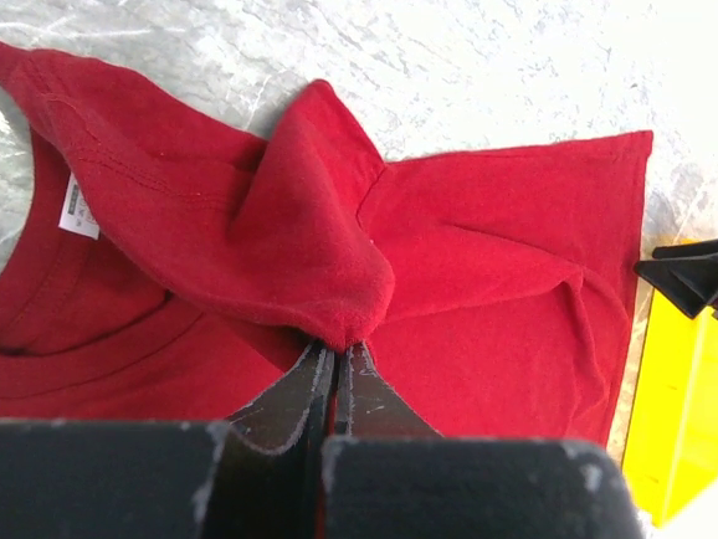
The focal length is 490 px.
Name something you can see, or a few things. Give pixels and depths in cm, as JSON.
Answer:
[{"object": "small white neck tag", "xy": [78, 212], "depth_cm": 21.3}]

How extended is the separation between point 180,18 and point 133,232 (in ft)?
0.346

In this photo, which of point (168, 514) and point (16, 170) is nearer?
point (168, 514)

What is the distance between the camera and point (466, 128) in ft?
1.182

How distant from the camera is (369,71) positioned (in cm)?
30.1

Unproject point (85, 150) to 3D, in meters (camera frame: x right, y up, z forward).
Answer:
(-0.115, 0.050, 0.205)

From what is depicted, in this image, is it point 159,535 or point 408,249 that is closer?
point 159,535

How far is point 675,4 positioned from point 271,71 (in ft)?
1.647

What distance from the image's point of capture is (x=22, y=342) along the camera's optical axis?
208 millimetres

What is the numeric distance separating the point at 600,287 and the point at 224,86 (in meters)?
0.430

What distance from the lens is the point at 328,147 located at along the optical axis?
0.922 feet

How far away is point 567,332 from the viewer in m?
0.499

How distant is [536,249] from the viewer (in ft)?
1.390

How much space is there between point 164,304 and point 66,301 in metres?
0.043

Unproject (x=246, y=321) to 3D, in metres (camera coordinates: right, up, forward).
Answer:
(-0.038, -0.017, 0.163)

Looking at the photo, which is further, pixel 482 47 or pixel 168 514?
pixel 482 47

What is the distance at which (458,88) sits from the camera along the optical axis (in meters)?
0.350

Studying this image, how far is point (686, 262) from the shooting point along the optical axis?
0.490 metres
